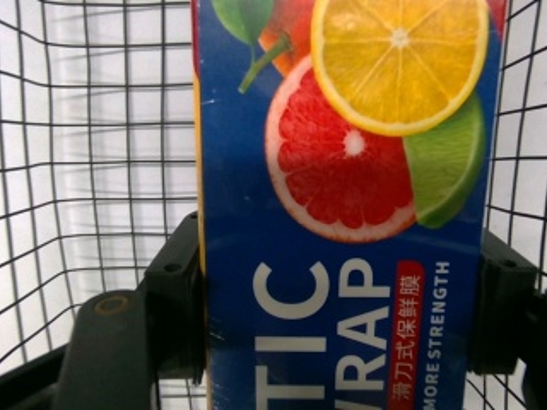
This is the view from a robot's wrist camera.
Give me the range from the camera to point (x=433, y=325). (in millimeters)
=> Close to 61 mm.
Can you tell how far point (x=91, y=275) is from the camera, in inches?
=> I'd estimate 5.8 in.
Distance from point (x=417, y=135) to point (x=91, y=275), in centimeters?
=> 13.5 cm
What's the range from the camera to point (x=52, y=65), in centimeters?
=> 13.6 cm.
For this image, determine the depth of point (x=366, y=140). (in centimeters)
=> Point (x=366, y=140) sits about 5.6 cm away.
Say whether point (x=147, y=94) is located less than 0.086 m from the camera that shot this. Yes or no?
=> no
